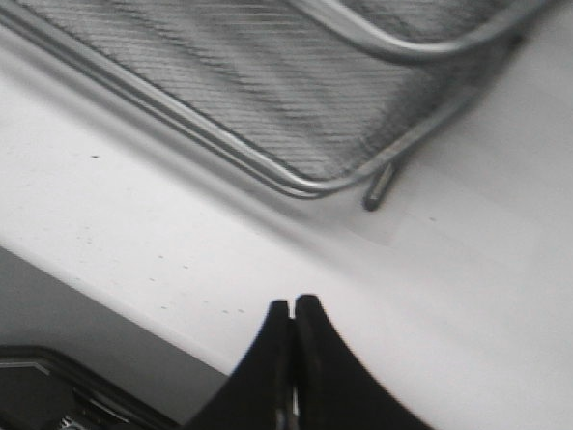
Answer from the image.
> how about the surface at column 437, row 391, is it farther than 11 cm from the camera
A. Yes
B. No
A
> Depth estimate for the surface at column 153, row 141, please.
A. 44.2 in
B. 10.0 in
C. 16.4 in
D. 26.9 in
B
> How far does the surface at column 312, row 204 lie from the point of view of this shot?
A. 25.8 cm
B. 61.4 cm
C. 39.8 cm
A
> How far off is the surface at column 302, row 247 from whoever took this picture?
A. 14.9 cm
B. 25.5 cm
B
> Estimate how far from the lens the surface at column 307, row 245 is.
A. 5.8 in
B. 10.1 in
B
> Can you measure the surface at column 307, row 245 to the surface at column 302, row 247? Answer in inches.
0.1 in
